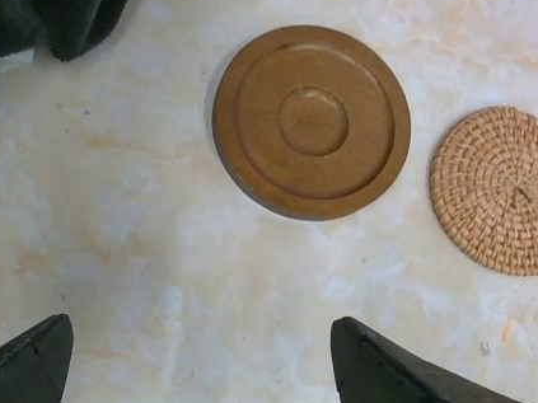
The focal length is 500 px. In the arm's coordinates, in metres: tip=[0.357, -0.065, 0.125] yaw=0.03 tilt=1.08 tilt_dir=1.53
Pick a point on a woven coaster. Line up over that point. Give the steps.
Woven coaster: at (510, 190)
Spot straight below the gripper: (178, 347)
Gap right in the image ≈ 0.189 m
Gap up in the image ≈ 0.087 m
Image right, in the arm's axes = (cos(yaw), sin(yaw)) = (cos(0.03), sin(0.03)) = (1.000, 0.030)
Image up, in the arm's axes = (-sin(yaw), cos(yaw)) = (-0.030, 1.000)
Move = gap right × image right + gap up × image up = 0.189 × (1.000, 0.030) + 0.087 × (-0.030, 1.000) = (0.186, 0.093) m
Target = tip + move = (0.357, -0.065) + (0.186, 0.093) = (0.543, 0.028) m
Length of the move = √(0.186² + 0.093²) = 0.208 m
Already lined up (within 0.02 m)? 0.208 ≥ 0.02, so no
